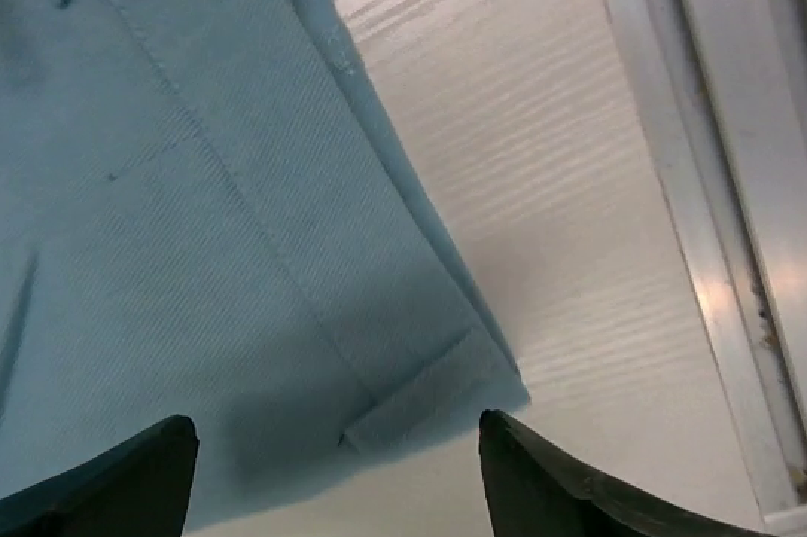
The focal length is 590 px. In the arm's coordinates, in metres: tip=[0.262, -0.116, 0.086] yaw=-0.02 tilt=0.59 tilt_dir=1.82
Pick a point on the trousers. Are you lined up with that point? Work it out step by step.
Trousers: at (101, 211)
Spot straight below the gripper: (375, 348)
Error right in the picture ≈ -0.097 m
Error up in the picture ≈ 0.048 m
Picture right, in the arm's axes = (cos(yaw), sin(yaw)) = (cos(-0.02), sin(-0.02)) = (1.000, -0.020)
Picture up, in the arm's axes = (-sin(yaw), cos(yaw)) = (0.020, 1.000)
Move = error right · picture right + error up · picture up = -0.097 · (1.000, -0.020) + 0.048 · (0.020, 1.000) = (-0.096, 0.050) m
Goal = tip + move = (0.262, -0.116) + (-0.096, 0.050) = (0.166, -0.066) m
Distance to move = √((-0.096)² + 0.050²) = 0.108 m
Lined up (within 0.02 m)? 0.108 ≥ 0.02, so no
